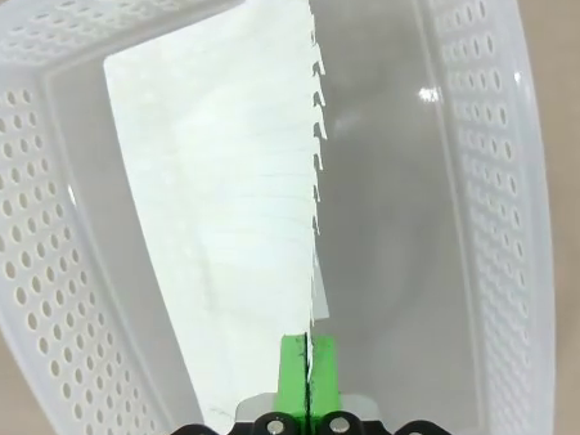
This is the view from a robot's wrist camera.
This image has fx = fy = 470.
1. Estimate how far the spot at (481, 397) lies from the paper at (228, 214) in the physical scene.
a) 2 in b) 3 in c) 7 in
c
2. Of the spot at (481, 397) and the spot at (28, 358), is the latter farther from the camera?
a) Yes b) No
b
3. Tell me the distance between the spot at (318, 326) and the spot at (567, 164).
a) 6 in b) 3 in
a
4. What's the camera depth reading for the paper at (228, 214)?
a) 9 in b) 12 in
a
